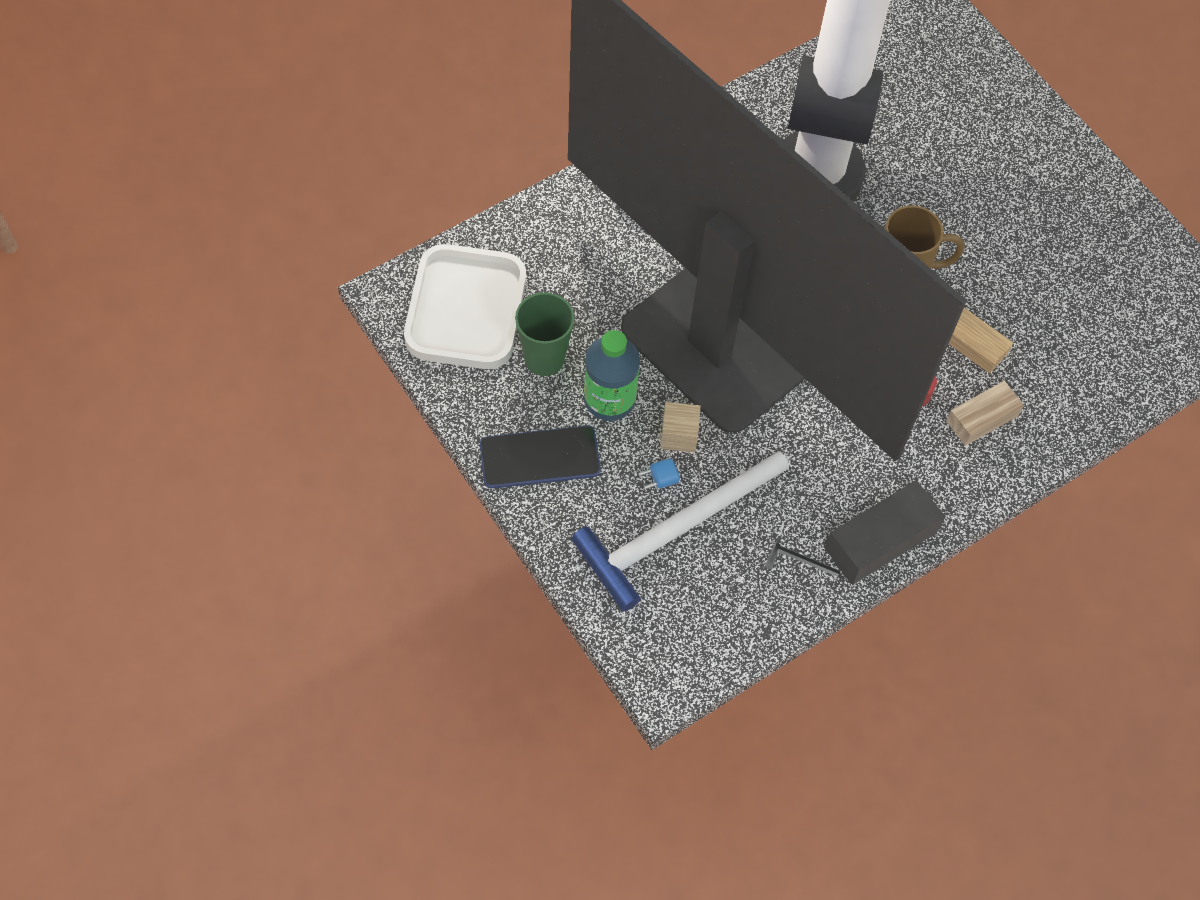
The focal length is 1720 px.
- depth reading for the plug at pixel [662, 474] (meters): 2.1
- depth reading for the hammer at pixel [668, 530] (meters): 2.1
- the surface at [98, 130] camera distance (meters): 3.3
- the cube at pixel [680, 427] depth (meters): 2.1
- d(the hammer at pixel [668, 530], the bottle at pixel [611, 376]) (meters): 0.2
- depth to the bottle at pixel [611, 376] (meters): 2.1
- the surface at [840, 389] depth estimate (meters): 2.0
